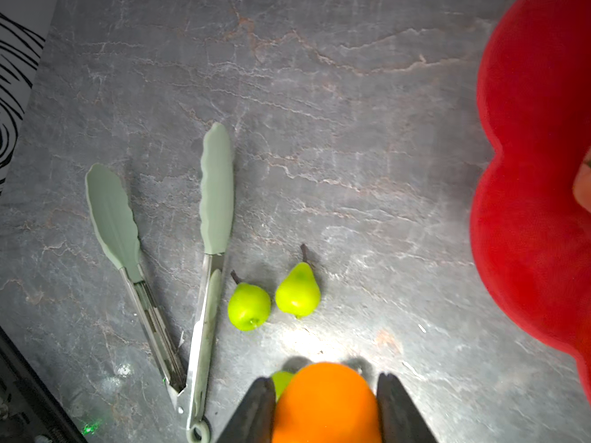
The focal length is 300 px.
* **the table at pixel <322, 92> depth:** 223 mm.
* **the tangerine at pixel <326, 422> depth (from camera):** 77 mm.
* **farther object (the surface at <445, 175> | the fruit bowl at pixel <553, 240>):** The surface at <445, 175>.
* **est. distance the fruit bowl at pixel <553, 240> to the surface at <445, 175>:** 67 mm.
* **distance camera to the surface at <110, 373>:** 323 mm.
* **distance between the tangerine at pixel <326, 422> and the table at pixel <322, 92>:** 202 mm.
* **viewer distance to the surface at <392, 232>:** 199 mm.
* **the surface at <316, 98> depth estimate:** 225 mm.
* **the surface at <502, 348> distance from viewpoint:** 169 mm.
